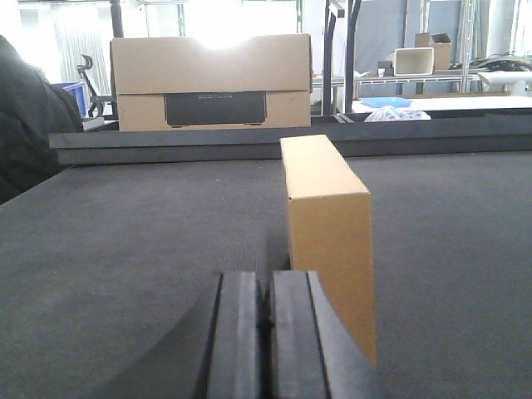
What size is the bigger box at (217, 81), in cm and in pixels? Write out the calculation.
Actual span ≈ 47.9 cm
Endpoints: (115, 84), (310, 80)
Span in the image = √((310 - 115)² + (84 - 80)²) = 195 px
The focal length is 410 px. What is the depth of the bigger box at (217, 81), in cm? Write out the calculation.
Depth = focal length · actual span / span in the image = 410 · 47.9 / 195 = 100.7 cm
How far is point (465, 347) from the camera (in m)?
0.347
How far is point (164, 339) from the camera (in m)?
0.088
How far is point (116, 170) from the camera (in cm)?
101.0
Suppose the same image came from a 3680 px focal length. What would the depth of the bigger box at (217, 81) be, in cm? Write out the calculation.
Depth = focal length · actual span / span in the image = 3680 · 47.9 / 195 = 904.0 cm
